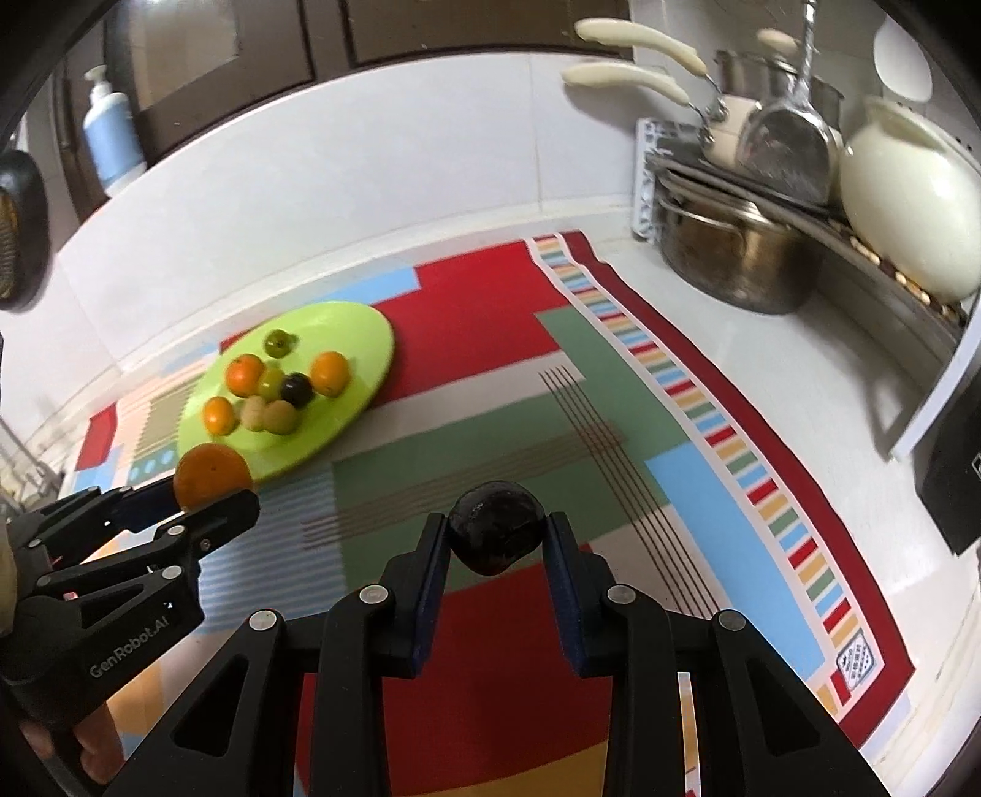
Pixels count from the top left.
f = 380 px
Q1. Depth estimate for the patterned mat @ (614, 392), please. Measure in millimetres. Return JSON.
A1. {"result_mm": 254}

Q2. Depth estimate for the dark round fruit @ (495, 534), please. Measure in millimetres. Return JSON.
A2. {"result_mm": 105}

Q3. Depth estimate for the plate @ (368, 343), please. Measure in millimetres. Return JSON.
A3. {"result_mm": 294}

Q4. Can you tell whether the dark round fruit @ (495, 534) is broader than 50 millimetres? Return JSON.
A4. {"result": false}

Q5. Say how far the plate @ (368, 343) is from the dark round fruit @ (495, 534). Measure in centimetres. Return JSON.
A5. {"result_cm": 23.7}

